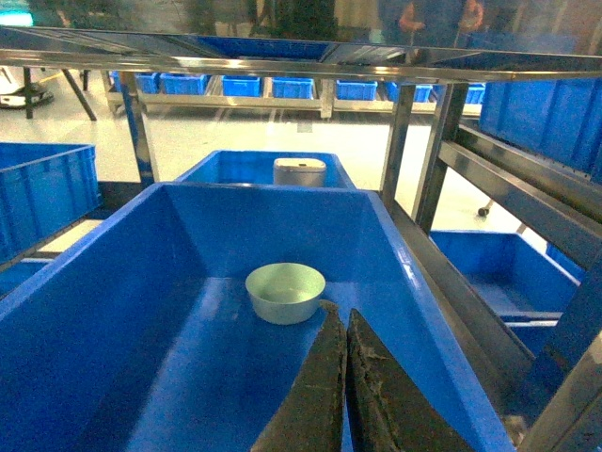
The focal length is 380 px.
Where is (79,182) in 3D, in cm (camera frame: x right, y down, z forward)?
(-57.5, -12.8, 93.7)

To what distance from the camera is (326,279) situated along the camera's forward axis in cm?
66.1

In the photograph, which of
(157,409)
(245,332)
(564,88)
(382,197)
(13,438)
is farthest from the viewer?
(382,197)

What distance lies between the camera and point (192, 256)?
2.110 feet

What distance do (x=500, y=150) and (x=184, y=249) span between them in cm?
62.6

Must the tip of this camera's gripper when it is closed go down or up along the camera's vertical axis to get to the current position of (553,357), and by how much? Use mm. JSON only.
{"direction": "down", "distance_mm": 109}

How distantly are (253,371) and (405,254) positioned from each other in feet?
0.774

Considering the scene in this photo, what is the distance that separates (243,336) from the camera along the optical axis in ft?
1.723

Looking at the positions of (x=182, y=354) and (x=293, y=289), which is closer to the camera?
(x=182, y=354)

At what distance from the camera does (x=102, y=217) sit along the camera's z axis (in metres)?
1.013

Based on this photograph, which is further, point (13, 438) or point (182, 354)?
point (182, 354)

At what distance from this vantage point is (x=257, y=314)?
1.830 feet

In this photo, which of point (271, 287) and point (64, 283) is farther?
point (271, 287)

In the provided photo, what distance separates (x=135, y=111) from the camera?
91.5cm

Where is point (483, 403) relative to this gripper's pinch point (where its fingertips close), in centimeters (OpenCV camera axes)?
(9.8, 8.2, 12.9)

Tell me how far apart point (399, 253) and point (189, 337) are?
307 mm

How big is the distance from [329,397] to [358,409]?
0.048 ft

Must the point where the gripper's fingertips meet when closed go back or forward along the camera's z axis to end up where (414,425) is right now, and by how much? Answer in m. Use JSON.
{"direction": "back", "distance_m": 0.038}

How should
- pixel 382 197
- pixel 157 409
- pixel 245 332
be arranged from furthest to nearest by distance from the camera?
pixel 382 197, pixel 245 332, pixel 157 409

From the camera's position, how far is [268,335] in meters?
0.527

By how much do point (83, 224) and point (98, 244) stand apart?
75.1 centimetres

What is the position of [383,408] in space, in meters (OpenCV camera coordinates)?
(0.013, 0.031, 0.067)

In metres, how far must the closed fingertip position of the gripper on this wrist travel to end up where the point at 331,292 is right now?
0.540

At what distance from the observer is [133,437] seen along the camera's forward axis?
14.82 inches

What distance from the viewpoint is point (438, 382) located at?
0.875 ft

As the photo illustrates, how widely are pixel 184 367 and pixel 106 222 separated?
0.657 ft

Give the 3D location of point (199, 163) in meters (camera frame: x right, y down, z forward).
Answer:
(-0.247, -0.158, 0.851)
